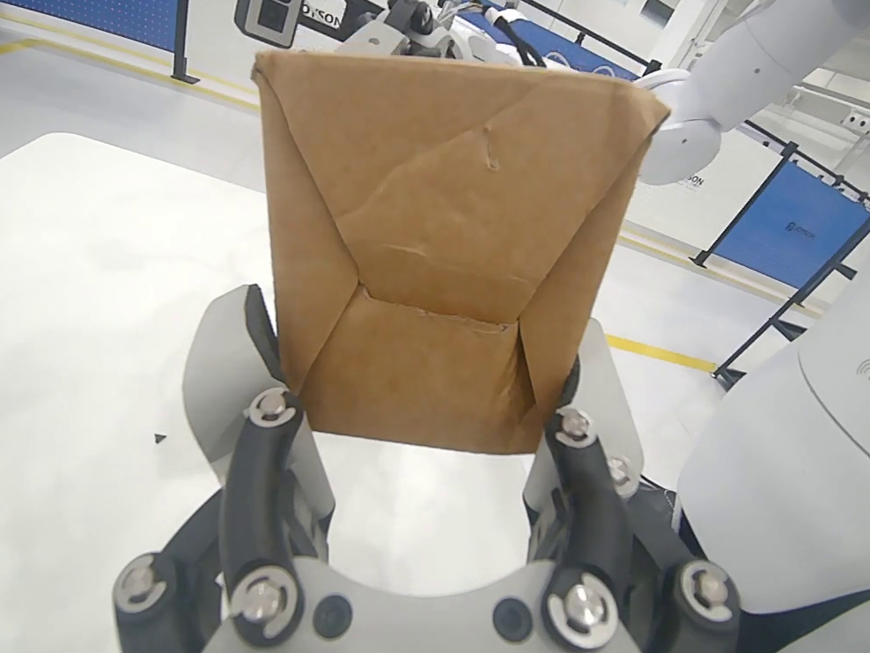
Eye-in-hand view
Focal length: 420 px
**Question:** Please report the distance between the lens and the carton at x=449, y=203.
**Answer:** 3.4 in

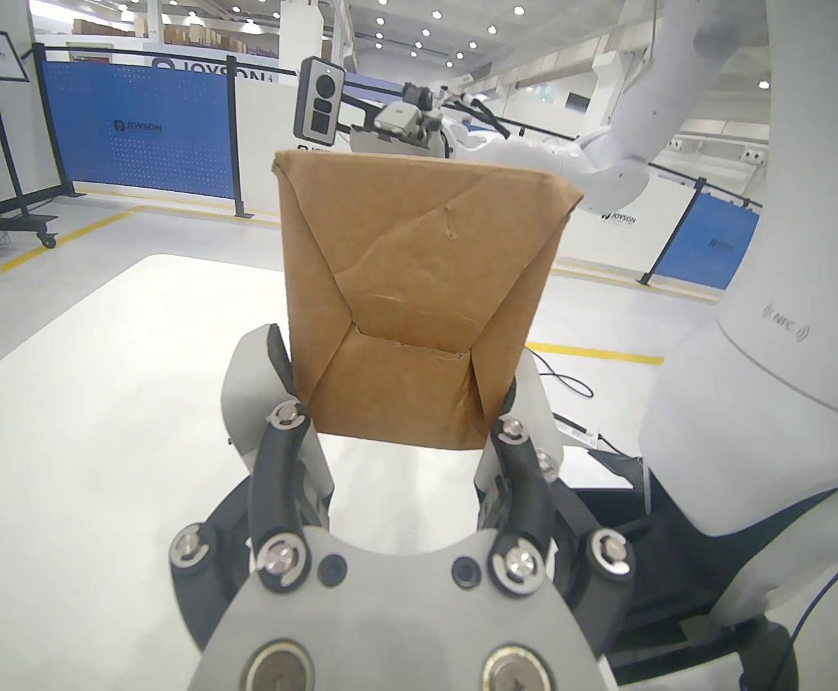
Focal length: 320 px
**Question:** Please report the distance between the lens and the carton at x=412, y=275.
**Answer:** 3.4 in

